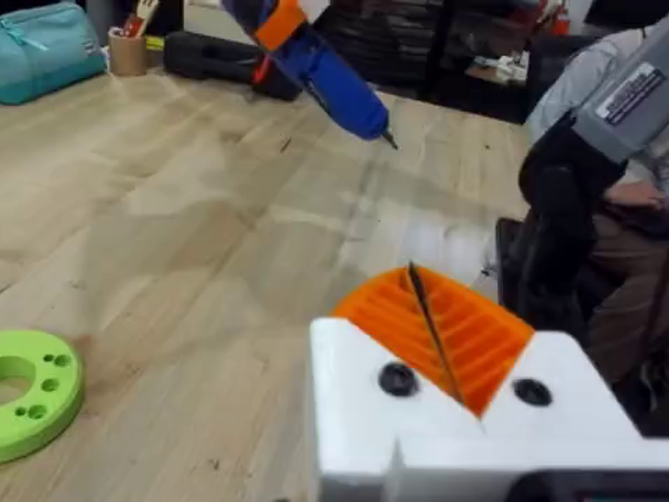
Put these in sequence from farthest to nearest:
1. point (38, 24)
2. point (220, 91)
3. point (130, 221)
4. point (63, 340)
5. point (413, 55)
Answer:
point (413, 55) > point (220, 91) > point (38, 24) > point (130, 221) > point (63, 340)

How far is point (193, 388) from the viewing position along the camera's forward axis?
0.330 metres

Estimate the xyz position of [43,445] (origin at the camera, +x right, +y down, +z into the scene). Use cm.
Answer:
(-16.7, 11.2, 27.6)

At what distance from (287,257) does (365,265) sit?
74mm

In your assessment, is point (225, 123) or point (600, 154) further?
point (225, 123)

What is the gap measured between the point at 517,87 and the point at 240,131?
1.117 meters

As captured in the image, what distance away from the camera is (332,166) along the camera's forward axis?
0.645 metres

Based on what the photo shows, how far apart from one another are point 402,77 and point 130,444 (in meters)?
1.433

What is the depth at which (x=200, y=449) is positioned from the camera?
0.970 ft

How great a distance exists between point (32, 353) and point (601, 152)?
0.436 meters

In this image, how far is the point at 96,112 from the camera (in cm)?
65.9

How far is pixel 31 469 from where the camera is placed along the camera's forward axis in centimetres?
26.5

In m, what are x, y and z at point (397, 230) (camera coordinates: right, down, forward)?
(0.066, -0.021, 0.544)

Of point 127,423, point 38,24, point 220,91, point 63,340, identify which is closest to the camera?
point 127,423

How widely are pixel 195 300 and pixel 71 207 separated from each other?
18.0cm

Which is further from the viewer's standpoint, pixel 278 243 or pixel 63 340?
pixel 278 243

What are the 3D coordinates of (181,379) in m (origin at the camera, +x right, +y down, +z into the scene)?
(-0.103, 0.087, 0.333)

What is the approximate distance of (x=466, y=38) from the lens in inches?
65.45

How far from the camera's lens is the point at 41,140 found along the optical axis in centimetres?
56.9

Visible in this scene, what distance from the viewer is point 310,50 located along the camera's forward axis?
42.5cm

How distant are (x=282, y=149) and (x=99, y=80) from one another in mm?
334

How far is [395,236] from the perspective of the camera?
536 mm

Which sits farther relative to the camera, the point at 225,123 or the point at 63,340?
the point at 225,123
